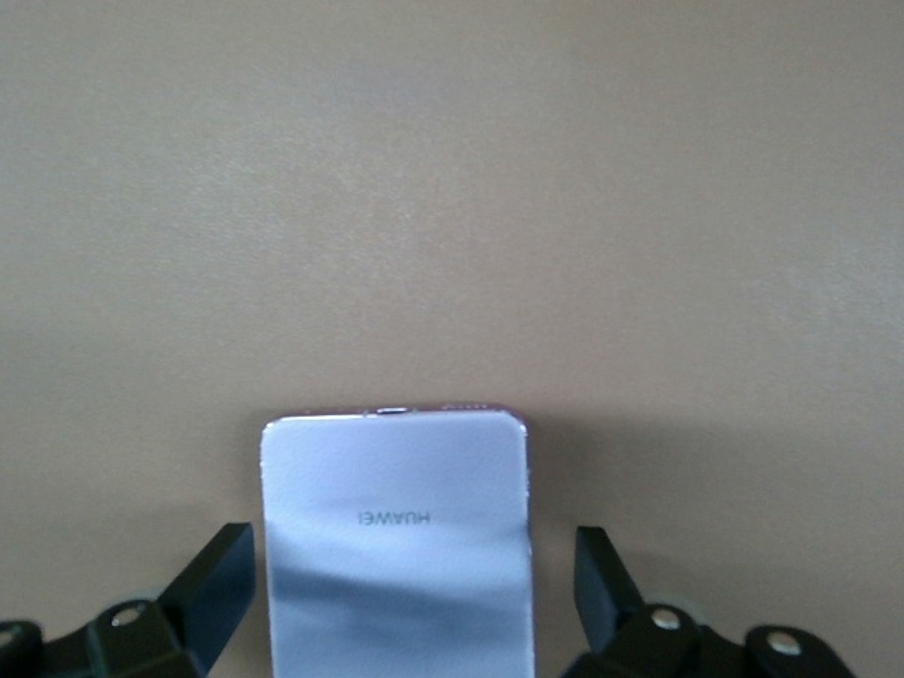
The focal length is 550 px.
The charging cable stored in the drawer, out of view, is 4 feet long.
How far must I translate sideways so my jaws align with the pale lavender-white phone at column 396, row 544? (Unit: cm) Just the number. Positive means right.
-0.6
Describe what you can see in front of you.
A pale lavender-white Huawei phone lies with its back facing up on a plain beige surface, partly cut off by the bottom of the view. The two black jaws of my gripper are on either side of it, and soft shadows fall across the phone and the surface. The rest of the surface is empty.
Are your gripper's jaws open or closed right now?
Open
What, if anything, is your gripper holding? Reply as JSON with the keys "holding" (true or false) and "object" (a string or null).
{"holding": false, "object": null}
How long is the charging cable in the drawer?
The charging cable in the drawer is 4 feet long.
